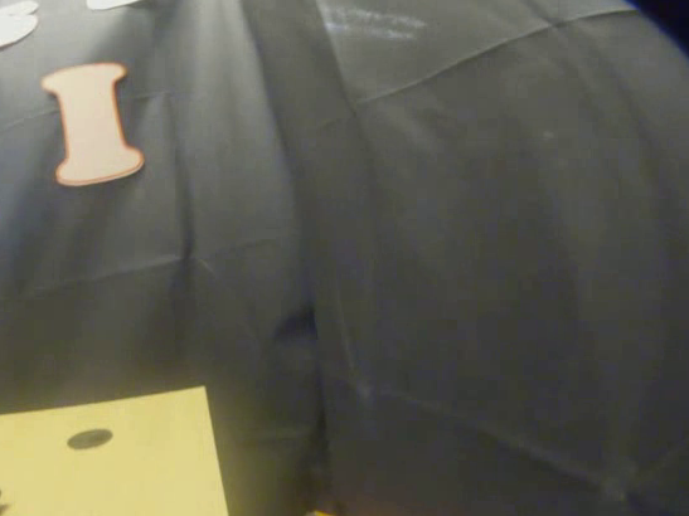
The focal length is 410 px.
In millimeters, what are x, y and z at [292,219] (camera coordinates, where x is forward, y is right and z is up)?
(667, -79, 70)

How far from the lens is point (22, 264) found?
0.537 meters

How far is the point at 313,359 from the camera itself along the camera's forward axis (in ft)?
2.116

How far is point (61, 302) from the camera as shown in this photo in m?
0.555

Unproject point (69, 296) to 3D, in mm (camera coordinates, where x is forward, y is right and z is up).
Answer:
(564, -436, -52)

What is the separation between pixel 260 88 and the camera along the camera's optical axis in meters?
0.687

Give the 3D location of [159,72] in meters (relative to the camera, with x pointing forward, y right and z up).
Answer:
(0.686, -0.297, 0.432)

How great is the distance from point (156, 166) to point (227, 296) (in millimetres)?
283

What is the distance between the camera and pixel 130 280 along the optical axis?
60.5 cm

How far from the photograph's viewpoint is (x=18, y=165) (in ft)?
1.833

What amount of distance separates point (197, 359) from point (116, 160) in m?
0.410

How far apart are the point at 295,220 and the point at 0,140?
0.571 metres

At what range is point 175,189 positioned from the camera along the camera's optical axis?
655 millimetres

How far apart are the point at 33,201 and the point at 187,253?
0.289m

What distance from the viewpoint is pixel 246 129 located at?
26.45 inches

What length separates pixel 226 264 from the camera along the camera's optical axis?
650 mm

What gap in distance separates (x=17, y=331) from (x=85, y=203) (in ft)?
0.907

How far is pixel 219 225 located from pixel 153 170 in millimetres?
163
